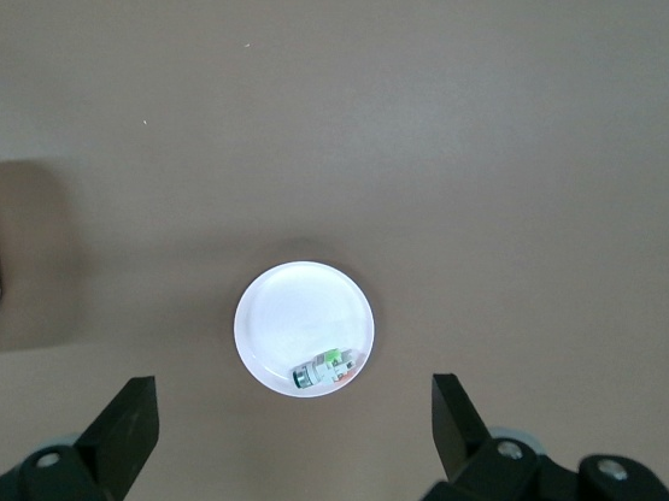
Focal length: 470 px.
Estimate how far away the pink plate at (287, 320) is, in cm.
61.4
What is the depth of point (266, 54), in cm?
59.6
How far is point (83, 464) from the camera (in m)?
0.11
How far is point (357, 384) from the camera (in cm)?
63.1
